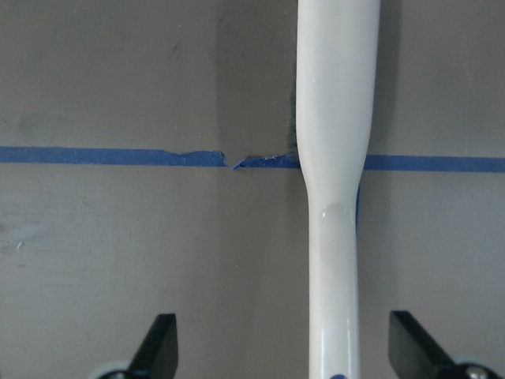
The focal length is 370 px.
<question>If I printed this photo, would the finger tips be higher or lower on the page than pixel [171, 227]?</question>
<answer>lower</answer>
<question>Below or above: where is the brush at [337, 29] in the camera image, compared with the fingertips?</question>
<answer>above</answer>
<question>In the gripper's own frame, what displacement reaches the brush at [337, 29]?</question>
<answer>right: 0.027 metres / up: 0.131 metres / forward: 0.025 metres</answer>
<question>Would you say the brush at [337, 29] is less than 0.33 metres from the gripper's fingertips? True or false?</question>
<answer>true</answer>
